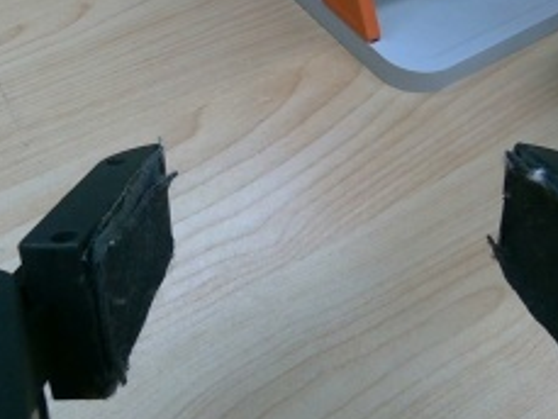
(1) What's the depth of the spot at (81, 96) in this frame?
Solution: It's roughly 0.235 m from the lens.
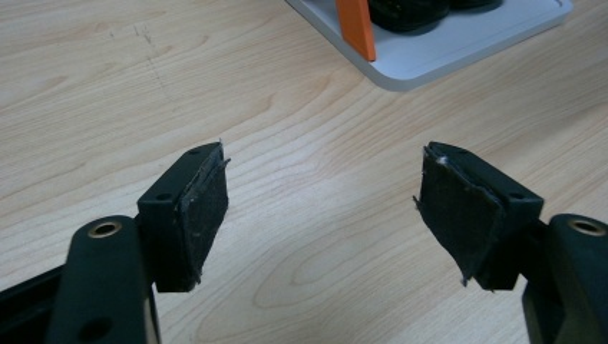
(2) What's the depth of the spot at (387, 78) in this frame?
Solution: It's roughly 0.240 m from the lens.
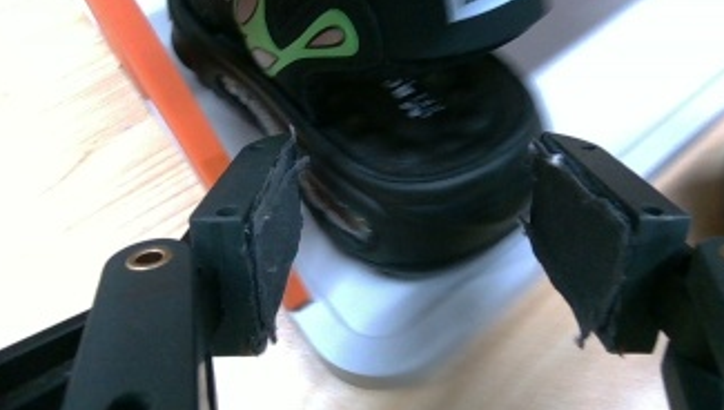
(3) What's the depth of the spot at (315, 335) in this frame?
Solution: It's roughly 0.127 m from the lens.
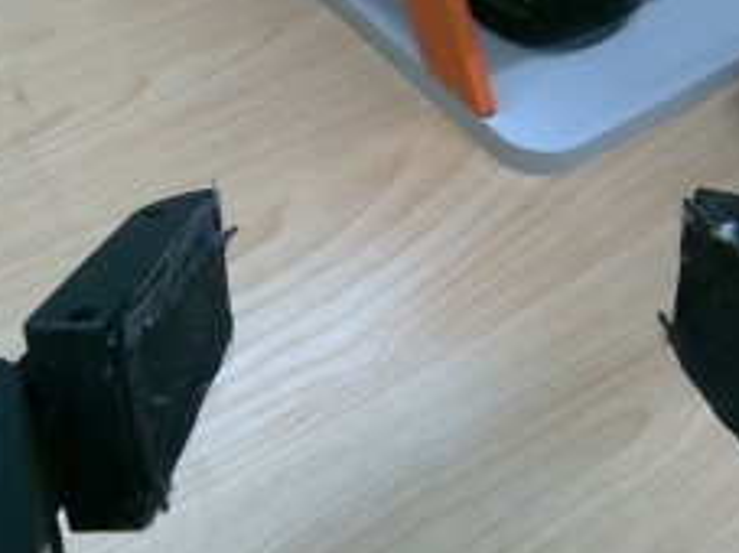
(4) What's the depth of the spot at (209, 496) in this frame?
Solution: It's roughly 0.195 m from the lens.
